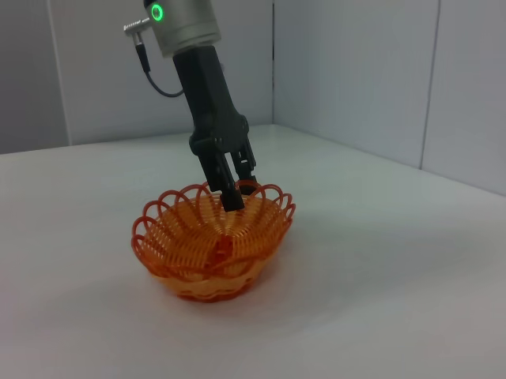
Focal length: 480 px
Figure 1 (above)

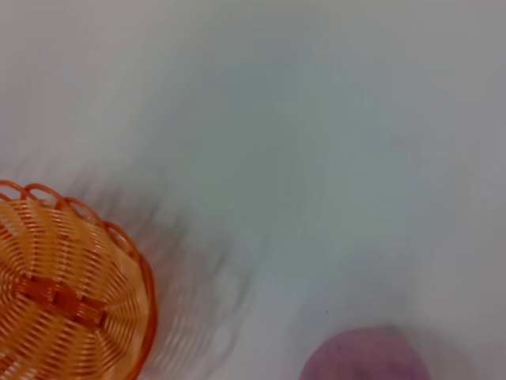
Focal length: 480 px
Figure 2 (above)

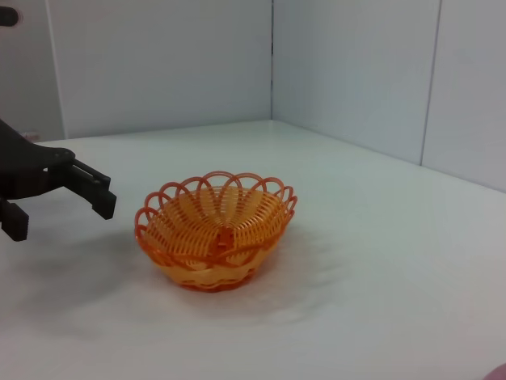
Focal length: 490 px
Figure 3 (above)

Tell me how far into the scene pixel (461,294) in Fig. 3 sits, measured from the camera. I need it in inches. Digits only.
13.9
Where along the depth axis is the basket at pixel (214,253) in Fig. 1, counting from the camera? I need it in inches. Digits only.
15.3
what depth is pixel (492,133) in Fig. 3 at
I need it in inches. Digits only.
22.1
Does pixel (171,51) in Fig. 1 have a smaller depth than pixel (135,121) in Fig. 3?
yes
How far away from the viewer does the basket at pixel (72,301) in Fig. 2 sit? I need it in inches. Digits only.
12.3
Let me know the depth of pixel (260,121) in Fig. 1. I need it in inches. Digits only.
38.2
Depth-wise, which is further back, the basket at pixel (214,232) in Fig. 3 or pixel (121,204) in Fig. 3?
pixel (121,204) in Fig. 3
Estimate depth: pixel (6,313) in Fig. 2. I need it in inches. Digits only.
12.4
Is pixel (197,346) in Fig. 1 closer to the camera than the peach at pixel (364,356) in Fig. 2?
no
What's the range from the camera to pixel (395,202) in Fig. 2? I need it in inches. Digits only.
10.8
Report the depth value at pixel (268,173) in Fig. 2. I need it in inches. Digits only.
12.1
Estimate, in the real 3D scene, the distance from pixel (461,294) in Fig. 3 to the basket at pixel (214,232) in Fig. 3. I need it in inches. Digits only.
7.7
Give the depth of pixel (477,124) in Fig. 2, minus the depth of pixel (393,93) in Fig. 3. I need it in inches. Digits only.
-16.1
